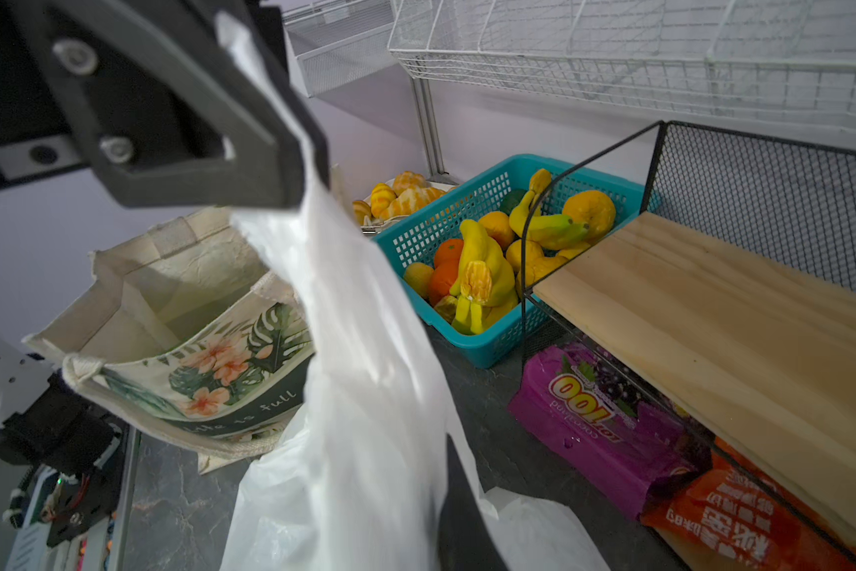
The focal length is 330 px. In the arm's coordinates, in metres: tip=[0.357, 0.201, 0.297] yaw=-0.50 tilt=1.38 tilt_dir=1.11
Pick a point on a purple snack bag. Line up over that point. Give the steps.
Purple snack bag: at (616, 447)
Where the gripper would land: (470, 567)
Offset right in the picture ≈ 0.117 m
Offset up in the picture ≈ 0.079 m
Picture right, in the arm's axes = (cos(yaw), sin(yaw)) = (cos(-0.50), sin(-0.50)) = (0.878, -0.479)
Picture up, in the arm's axes = (-sin(yaw), cos(yaw)) = (0.479, 0.878)
Move = offset right · picture right + offset up · picture up = 0.117 · (0.878, -0.479) + 0.079 · (0.479, 0.878) = (0.141, 0.013) m
Goal = tip + move = (0.357, 0.201) + (0.141, 0.013) = (0.498, 0.214) m
Distance to move = √(0.141² + 0.013²) = 0.142 m
Lined up already (within 0.02 m)? 0.142 ≥ 0.02, so no
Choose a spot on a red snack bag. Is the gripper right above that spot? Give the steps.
Red snack bag: at (722, 514)
Where the gripper would land: (470, 567)
Offset right in the picture ≈ 0.170 m
Offset up in the picture ≈ 0.036 m
Picture right, in the arm's axes = (cos(yaw), sin(yaw)) = (cos(-0.50), sin(-0.50)) = (0.878, -0.479)
Picture up, in the arm's axes = (-sin(yaw), cos(yaw)) = (0.479, 0.878)
Move = offset right · picture right + offset up · picture up = 0.170 · (0.878, -0.479) + 0.036 · (0.479, 0.878) = (0.167, -0.050) m
Goal = tip + move = (0.357, 0.201) + (0.167, -0.050) = (0.524, 0.151) m
Distance to move = √(0.167² + (-0.050)²) = 0.174 m
Lined up (within 0.02 m)? 0.174 ≥ 0.02, so no
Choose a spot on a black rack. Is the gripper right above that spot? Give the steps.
Black rack: at (789, 199)
Where the gripper would land: (470, 567)
Offset right in the picture ≈ 0.258 m
Offset up in the picture ≈ 0.168 m
Picture right, in the arm's axes = (cos(yaw), sin(yaw)) = (cos(-0.50), sin(-0.50)) = (0.878, -0.479)
Picture up, in the arm's axes = (-sin(yaw), cos(yaw)) = (0.479, 0.878)
Move = offset right · picture right + offset up · picture up = 0.258 · (0.878, -0.479) + 0.168 · (0.479, 0.878) = (0.307, 0.024) m
Goal = tip + move = (0.357, 0.201) + (0.307, 0.024) = (0.664, 0.225) m
Distance to move = √(0.307² + 0.024²) = 0.308 m
Lined up (within 0.02 m)? 0.308 ≥ 0.02, so no
